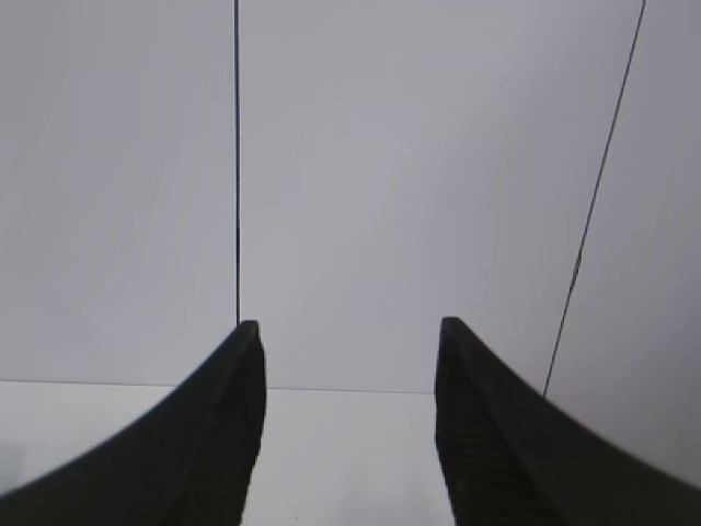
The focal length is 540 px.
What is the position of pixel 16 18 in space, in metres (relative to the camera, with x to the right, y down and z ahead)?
(-0.319, -0.213, 0.512)

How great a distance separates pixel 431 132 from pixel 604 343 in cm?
35.1

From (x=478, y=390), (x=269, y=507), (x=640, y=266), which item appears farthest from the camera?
(x=640, y=266)

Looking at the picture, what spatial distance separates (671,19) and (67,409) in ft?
2.509

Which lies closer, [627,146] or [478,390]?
[478,390]

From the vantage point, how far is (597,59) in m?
0.541

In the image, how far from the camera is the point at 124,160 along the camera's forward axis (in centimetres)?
56.8

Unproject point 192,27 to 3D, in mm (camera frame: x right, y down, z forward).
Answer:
(-154, -206, 518)

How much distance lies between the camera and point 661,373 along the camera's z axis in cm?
68.9

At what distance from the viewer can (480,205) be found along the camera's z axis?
597mm

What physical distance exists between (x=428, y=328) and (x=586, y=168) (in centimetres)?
25.5

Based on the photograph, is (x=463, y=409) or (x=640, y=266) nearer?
(x=463, y=409)

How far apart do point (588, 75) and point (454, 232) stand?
0.688ft

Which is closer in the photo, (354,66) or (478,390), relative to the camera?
(478,390)

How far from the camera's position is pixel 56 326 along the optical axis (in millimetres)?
649

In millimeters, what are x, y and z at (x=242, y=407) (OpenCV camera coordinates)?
(-20, 29, 97)

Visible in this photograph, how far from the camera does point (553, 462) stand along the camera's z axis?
6.8cm

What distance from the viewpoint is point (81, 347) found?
66.1cm

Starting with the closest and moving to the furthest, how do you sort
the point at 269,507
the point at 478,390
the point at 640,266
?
the point at 478,390 < the point at 269,507 < the point at 640,266

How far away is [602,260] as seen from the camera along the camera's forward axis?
628mm

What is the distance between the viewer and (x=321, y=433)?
2.000ft

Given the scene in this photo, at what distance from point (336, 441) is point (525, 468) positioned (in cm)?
56.8

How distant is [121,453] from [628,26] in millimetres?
597
